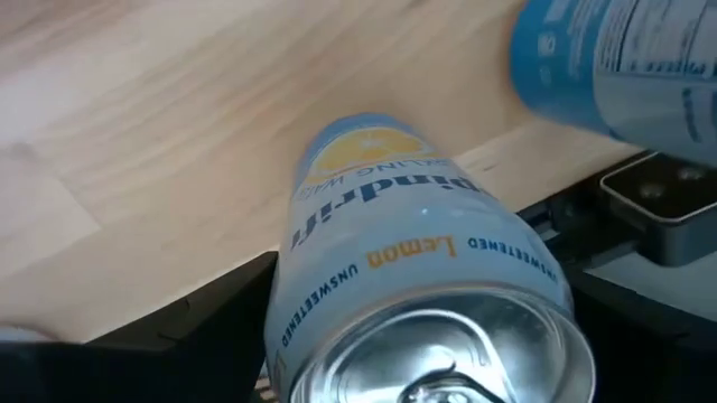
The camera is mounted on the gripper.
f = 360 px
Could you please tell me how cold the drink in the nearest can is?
I'm sorry, but the photo can't show the drink's temperature.

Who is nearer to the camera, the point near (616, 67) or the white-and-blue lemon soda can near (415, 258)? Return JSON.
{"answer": "white-and-blue lemon soda can"}

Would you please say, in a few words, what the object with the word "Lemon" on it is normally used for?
Holding a drink

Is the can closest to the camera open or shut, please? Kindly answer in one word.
Shut

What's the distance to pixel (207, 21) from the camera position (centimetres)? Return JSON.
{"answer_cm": 14.1}

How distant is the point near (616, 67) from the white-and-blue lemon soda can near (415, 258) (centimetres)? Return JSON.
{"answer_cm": 9.0}

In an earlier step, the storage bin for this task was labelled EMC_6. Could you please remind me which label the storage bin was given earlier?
The storage bin was labelled EMC_6.

